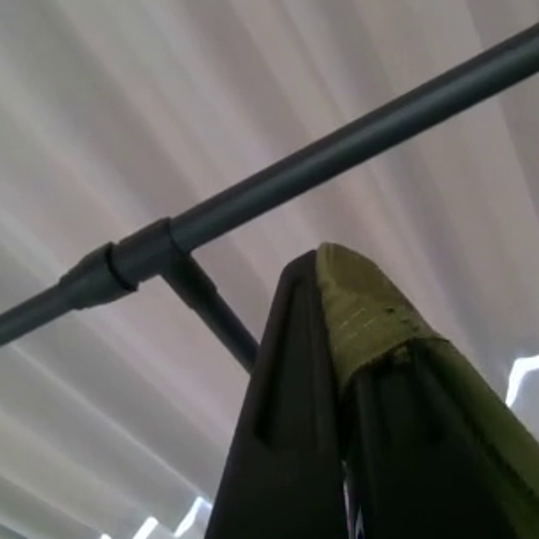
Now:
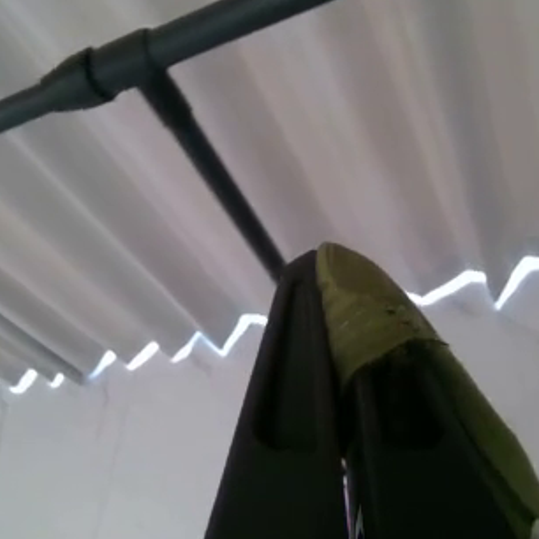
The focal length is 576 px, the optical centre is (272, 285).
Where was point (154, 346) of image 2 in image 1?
[152, 521]
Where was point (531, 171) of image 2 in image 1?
[504, 277]
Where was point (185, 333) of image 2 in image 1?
[186, 502]
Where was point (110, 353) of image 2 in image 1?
[105, 537]
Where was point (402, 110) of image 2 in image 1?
[373, 241]
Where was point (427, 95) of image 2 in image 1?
[394, 224]
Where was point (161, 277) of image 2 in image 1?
[154, 445]
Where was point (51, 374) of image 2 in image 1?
out of view
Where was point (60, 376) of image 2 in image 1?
out of view
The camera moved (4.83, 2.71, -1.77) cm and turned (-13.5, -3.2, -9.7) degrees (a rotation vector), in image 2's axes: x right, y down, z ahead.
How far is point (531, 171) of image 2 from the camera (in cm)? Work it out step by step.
In image 1: (504, 277)
Lens distortion: small
Without the rotation = (504, 277) rotated by (13.5, 3.2, 9.7) degrees = (558, 182)
Shift in x = 558 − 531 = 27 px
Pixels from centre = 558 − 272 = 286 px
Depth = (focal length × move right − pixels from centre × move ahead) ÷ shift = (576 × 4.83 − 286 × (-1.77)) ÷ 27 = (2782.08 − (-506.22)) ÷ 27 = 3288.3 ÷ 27 = 121.8 cm
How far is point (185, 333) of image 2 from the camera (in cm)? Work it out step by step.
In image 1: (186, 502)
Lens distortion: small
Without the rotation = (186, 502) rotated by (13.5, 3.2, 9.7) degrees = (200, 343)
Shift in x = 200 − 185 = 15 px
Pixels from centre = 200 − 272 = -72 px
Depth = (focal length × move right − pixels from centre × move ahead) ÷ shift = (576 × 4.83 − (-72) × (-1.77)) ÷ 15 = (2782.08 − 127.44) ÷ 15 = 2654.64 ÷ 15 = 177.0 cm
